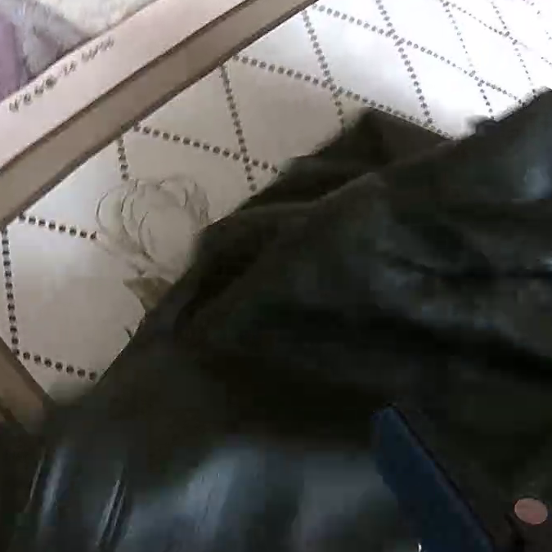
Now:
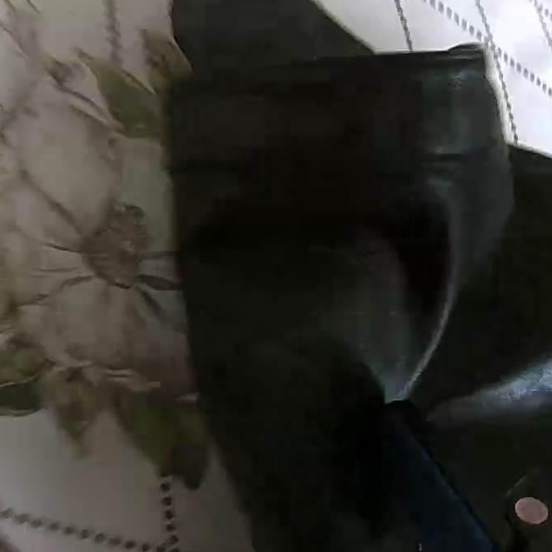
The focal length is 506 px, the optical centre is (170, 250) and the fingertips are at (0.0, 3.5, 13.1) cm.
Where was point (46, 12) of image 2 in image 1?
[208, 193]
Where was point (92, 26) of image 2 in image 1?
[244, 205]
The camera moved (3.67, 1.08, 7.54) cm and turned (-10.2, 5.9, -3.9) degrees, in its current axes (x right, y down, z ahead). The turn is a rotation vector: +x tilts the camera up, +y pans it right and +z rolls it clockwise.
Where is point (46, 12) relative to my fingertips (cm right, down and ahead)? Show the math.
Match in image 1: (208, 193)
Lens distortion: too large to triangulate
Depth by eye ≈ 14.0 cm
Right of the camera ≈ -3.8 cm
Down from the camera ≈ -7.3 cm
Offset = (right, down, depth) - fingertips = (-3.8, -7.3, 14.0) - (0.0, 3.5, 13.1) = (-3.8, -10.8, 0.9) cm
Between the fingers? no
